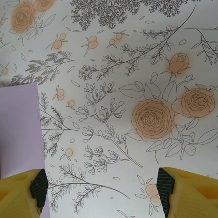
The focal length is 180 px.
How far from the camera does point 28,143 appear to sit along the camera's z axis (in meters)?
0.22

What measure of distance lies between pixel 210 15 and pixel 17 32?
23.1cm

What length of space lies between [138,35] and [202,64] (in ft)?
0.22

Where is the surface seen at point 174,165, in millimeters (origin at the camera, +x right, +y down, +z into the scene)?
(58, 50, 161)

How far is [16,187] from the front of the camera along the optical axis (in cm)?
6.8

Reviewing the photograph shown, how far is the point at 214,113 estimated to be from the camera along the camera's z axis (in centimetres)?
15.4

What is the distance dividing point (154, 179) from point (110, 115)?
0.07m

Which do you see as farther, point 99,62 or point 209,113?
point 99,62

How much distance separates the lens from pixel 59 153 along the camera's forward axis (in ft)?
0.66

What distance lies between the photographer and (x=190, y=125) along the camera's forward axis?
0.522 feet

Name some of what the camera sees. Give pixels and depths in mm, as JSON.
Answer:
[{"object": "paper", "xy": [8, 127], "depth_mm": 229}]

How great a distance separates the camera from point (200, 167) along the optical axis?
15.4 centimetres

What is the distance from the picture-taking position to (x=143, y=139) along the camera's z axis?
0.17 m

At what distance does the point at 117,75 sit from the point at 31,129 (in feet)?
0.41

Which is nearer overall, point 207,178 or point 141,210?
point 207,178

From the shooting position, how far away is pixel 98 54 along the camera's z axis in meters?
0.19

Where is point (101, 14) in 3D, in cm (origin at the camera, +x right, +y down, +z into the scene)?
(-0.9, -10.6, 19.7)

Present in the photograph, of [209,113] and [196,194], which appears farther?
[209,113]
